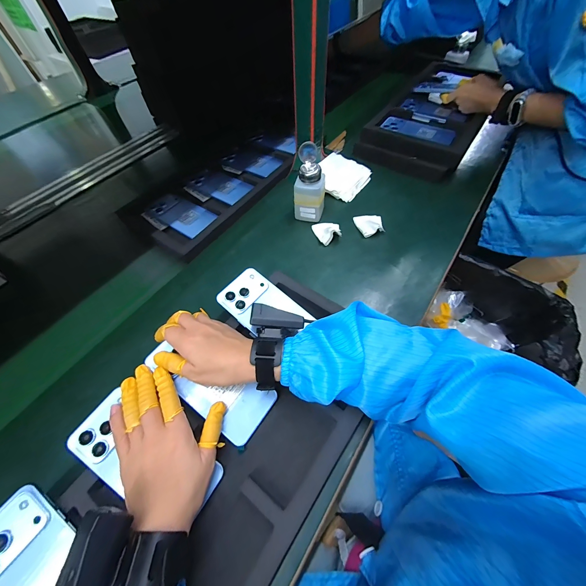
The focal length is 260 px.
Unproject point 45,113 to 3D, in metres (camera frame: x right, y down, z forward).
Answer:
(-1.660, -1.206, 1.732)

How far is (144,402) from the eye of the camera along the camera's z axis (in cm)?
29.0

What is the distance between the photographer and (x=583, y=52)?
1.236ft

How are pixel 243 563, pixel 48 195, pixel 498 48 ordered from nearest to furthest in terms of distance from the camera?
pixel 243 563
pixel 498 48
pixel 48 195

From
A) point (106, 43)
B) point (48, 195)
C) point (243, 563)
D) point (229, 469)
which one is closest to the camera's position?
point (243, 563)

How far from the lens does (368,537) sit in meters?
0.352

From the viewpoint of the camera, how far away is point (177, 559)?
0.221 metres

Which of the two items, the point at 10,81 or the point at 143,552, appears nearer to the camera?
the point at 143,552

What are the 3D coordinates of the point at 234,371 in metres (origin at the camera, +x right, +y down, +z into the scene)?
(-0.066, 0.089, 0.294)

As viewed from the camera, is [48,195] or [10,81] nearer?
[48,195]

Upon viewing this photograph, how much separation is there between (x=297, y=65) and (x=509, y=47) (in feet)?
1.217

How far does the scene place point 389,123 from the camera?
2.001 feet

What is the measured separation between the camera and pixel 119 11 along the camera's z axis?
615 mm

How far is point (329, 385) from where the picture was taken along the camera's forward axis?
26.9 centimetres

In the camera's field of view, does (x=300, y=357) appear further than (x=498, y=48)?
No

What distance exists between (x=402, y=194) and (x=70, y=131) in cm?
246.0

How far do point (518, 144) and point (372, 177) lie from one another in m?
0.372

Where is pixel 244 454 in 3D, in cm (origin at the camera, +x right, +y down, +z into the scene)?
(-5.6, 19.0, 30.3)

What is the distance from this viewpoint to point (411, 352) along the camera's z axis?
277 millimetres

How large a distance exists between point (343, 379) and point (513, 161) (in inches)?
28.60

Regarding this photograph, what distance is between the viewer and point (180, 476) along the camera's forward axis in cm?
25.5

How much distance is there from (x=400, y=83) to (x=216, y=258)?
2.473ft

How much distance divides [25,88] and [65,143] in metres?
0.357
